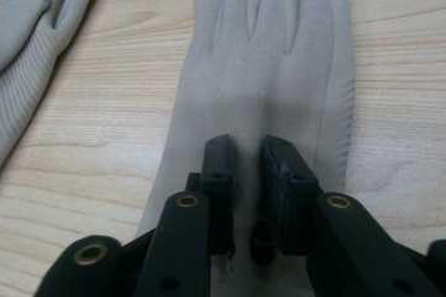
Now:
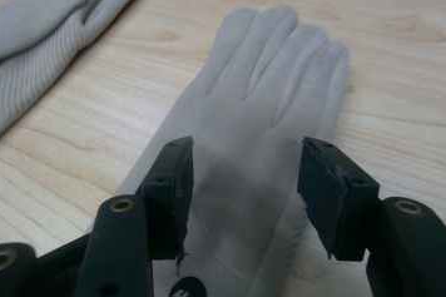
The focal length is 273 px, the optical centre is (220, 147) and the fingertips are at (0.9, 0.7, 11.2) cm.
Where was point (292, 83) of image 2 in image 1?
[292, 7]
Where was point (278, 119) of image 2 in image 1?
[291, 44]
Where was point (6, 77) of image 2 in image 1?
out of view
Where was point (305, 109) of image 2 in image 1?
[315, 25]
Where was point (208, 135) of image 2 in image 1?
[229, 84]
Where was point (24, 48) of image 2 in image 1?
[1, 68]
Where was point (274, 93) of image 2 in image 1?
[278, 22]
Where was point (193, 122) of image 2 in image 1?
[208, 79]
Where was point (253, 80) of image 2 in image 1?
[251, 19]
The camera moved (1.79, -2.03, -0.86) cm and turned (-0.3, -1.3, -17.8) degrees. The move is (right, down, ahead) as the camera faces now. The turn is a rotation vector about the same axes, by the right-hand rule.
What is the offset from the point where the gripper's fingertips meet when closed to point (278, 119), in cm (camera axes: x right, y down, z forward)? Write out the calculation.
In image 1: (291, 44)
Lens distortion: small
Corrected for the turn = (291, 44) rotated by (0.3, 1.3, 17.8) degrees = (326, 69)
Shift in y = 69 - 119 = -50 px
Pixels from centre = 69 - 147 = -78 px
Depth = (focal length * move down - pixels from centre * move ahead) / shift = (273 * (-2.03) - (-78) * (-0.86)) / (-50) = (-554.19 - 67.08) / (-50) = -621.27 / (-50) = 12.4 cm
Right of the camera = (x - centre x) * depth / focal length = (278 - 220) * 12.4 / 273 = 2.6 cm
Down from the camera = (y - centre y) * depth / focal length = (119 - 147) * 12.4 / 273 = -1.3 cm
Offset = (right, down, depth) - fingertips = (2.6, -1.3, 12.4) - (0.9, 0.7, 11.2) = (1.7, -2.0, 1.2) cm
Between the fingers? no
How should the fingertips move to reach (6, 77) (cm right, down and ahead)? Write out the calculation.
In image 1: out of view, so can't triangulate
Depth: about 16.4 cm
Right of the camera = (x - centre x) * depth / focal length = (6 - 220) * 16.4 / 273 = -12.9 cm
Down from the camera = (y - centre y) * depth / focal length = (77 - 147) * 16.4 / 273 = -4.2 cm
Offset = (right, down, depth) - fingertips = (-12.9, -4.2, 16.4) - (0.9, 0.7, 11.2) = (-13.8, -4.9, 5.2) cm
Between the fingers? no
